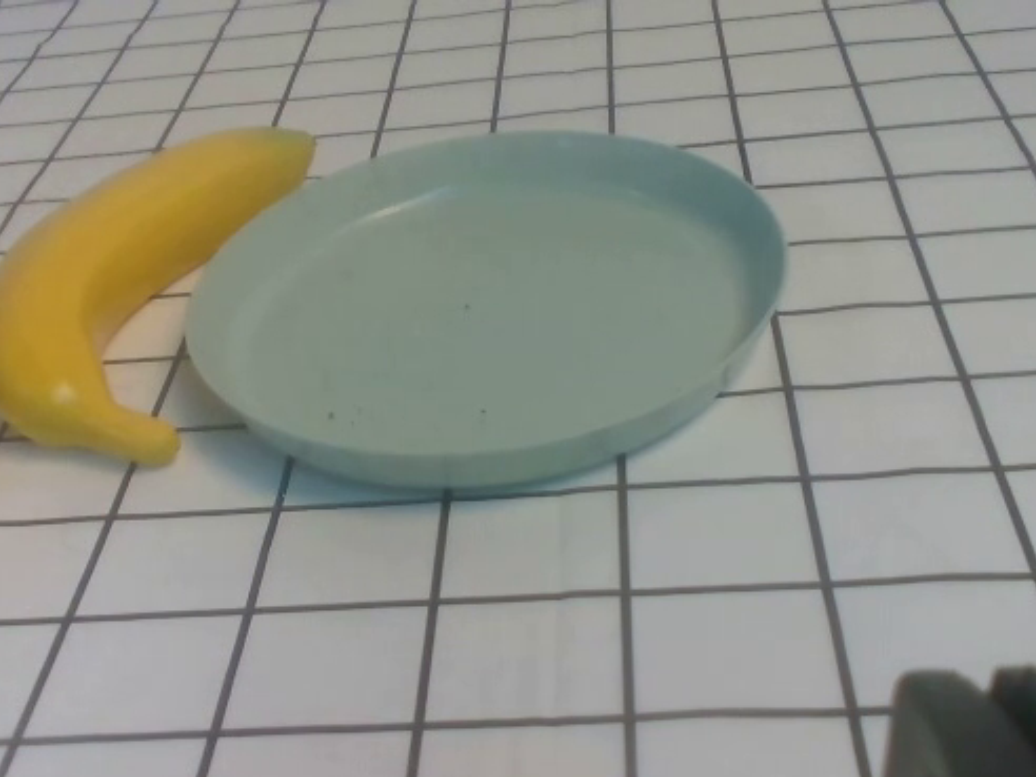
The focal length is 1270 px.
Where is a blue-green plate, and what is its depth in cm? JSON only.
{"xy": [487, 293], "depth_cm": 41.7}
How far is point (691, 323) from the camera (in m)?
0.388
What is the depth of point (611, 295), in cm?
40.6
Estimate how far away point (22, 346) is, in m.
0.374
